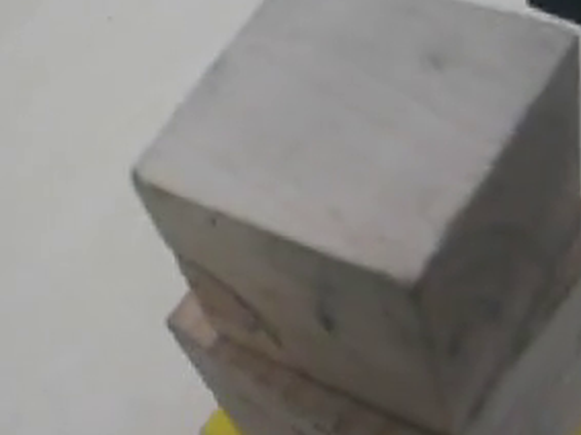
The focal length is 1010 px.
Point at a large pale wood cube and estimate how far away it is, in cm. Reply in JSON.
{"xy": [362, 193], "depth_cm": 10.9}
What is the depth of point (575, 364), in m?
0.155
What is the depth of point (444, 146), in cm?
10.9
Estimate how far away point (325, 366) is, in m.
0.135
